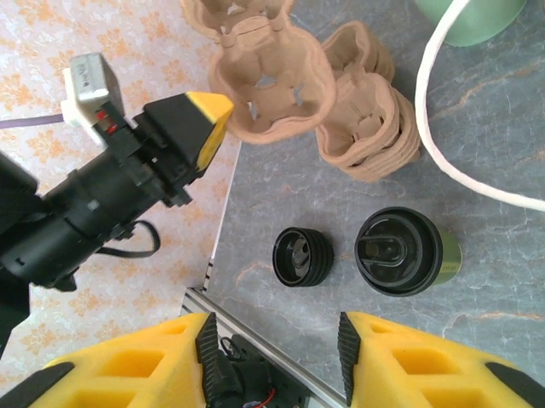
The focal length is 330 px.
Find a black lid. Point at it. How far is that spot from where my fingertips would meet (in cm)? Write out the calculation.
Where the fingertips would meet: at (277, 326), depth: about 9.3 cm
Black lid: at (398, 250), depth: about 31.8 cm
Forward = object depth - fingertip depth = 31.8 - 9.3 = 22.5 cm
Right of the fingertips: about 11.6 cm
Down from the fingertips: about 1.2 cm
Straight-line distance = sqrt(forward^2 + right^2 + down^2) = sqrt(22.5^2 + 11.6^2 + 1.2^2) = 25.3 cm
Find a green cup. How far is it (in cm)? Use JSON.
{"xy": [485, 17], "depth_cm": 37.5}
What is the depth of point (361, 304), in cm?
46.5
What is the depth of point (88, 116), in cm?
22.7
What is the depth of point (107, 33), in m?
0.61
